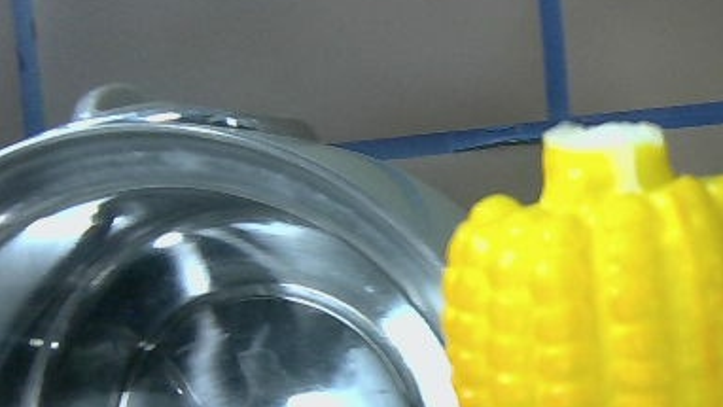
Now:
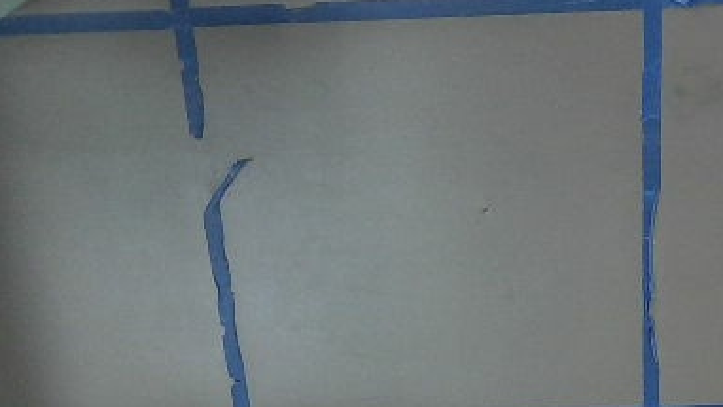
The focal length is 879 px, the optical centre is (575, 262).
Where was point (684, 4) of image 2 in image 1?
out of view
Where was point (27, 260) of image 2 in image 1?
out of view
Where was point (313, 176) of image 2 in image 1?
out of view
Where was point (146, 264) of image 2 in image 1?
out of view
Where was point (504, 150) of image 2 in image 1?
out of view
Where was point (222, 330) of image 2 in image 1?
out of view
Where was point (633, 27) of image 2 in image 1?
out of view
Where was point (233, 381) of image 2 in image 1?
out of view
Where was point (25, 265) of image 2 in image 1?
out of view
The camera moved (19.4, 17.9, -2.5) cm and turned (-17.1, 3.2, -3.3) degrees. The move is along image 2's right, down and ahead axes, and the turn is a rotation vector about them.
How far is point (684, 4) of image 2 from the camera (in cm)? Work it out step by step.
Same point in image 1: out of view, so can't triangulate
Depth by eye ≈ 45.6 cm
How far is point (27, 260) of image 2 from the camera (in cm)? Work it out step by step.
Same point in image 1: out of view, so can't triangulate
Depth by eye ≈ 49.9 cm
